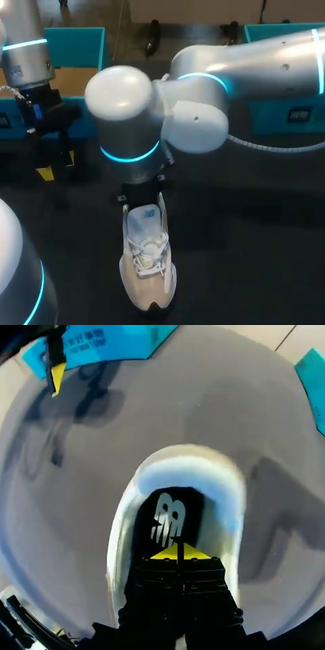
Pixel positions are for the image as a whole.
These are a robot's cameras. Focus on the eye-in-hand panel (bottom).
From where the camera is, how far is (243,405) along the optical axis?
0.170 meters

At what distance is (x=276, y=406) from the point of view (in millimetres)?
168

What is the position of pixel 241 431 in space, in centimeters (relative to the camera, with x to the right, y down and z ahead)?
(10.9, -8.0, 16.6)

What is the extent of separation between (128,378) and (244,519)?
27.9cm

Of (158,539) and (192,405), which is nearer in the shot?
(158,539)

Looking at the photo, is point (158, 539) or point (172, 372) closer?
point (158, 539)

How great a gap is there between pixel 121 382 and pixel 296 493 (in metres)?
0.342

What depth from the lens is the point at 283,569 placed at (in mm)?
145

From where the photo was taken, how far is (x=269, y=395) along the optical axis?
0.170 m

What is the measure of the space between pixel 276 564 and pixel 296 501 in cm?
11.0

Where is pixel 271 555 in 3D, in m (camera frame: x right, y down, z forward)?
(0.162, 0.104, 0.150)

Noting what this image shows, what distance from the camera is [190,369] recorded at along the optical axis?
17.9 cm

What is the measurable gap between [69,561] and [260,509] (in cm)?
29.0

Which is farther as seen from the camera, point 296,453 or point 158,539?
point 296,453

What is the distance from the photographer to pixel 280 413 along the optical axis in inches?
6.56

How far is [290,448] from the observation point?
0.528 ft

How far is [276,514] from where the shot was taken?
15.5 centimetres
